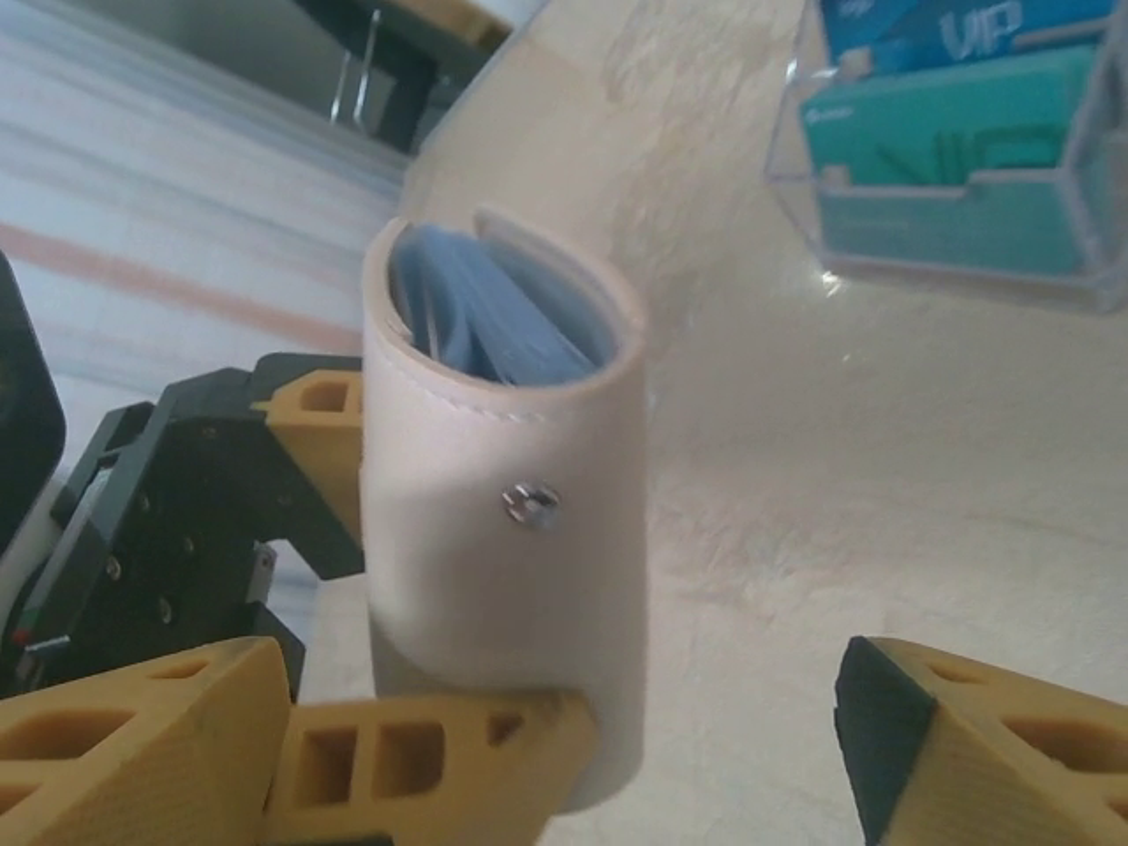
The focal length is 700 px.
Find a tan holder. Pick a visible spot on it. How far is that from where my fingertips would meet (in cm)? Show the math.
Where the fingertips would meet: pixel (564, 669), depth: about 9.4 cm
Tan holder: pixel (503, 531), depth: about 8.7 cm
Ahead = object depth - fingertip depth = 8.7 - 9.4 = -0.7 cm
Right of the fingertips: about -0.8 cm
Down from the fingertips: about -2.0 cm
Distance = sqrt(ahead^2 + right^2 + down^2) = sqrt((-0.7)^2 + (-0.8)^2 + (-2.0)^2) = 2.3 cm
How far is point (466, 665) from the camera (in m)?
0.106
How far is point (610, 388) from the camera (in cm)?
8.0
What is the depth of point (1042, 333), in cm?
19.7
